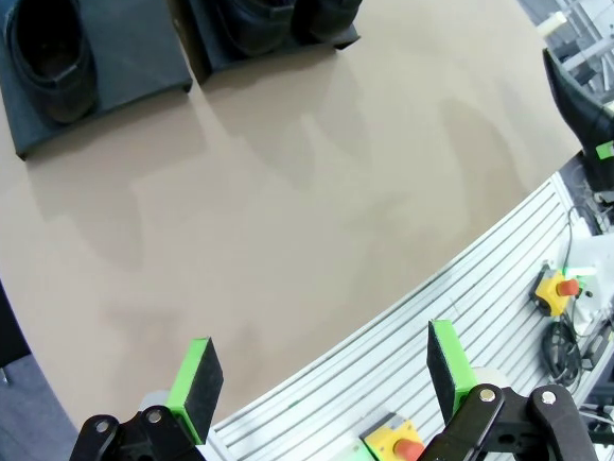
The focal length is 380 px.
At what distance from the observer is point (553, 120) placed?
0.707m

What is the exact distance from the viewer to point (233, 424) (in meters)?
0.521

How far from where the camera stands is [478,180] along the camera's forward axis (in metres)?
0.583

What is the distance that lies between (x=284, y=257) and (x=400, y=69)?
0.364 m

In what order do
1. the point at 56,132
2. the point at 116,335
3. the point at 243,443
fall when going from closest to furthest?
the point at 56,132
the point at 116,335
the point at 243,443

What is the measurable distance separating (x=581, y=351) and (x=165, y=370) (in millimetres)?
943

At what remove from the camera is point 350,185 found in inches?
19.74

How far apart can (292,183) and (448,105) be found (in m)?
0.319

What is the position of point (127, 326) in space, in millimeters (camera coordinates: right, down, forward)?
(-196, 104, 380)

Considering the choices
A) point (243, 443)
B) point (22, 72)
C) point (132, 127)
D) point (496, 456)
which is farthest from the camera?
point (496, 456)

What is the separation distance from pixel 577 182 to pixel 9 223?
2786mm

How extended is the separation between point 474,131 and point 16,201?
27.05 inches

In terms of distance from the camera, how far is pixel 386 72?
56.4 cm

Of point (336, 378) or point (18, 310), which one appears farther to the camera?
point (336, 378)

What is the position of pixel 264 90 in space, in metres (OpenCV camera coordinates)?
(-0.057, -0.186, 0.489)

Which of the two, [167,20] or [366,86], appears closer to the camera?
[167,20]

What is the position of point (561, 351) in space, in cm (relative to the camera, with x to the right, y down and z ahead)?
(58.5, 27.9, 72.2)

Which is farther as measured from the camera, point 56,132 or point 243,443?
point 243,443

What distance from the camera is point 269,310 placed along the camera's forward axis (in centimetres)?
43.5

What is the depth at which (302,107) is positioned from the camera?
502 mm

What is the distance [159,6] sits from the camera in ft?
1.217

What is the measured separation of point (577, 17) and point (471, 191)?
3905 millimetres

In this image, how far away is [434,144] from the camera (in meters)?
0.565
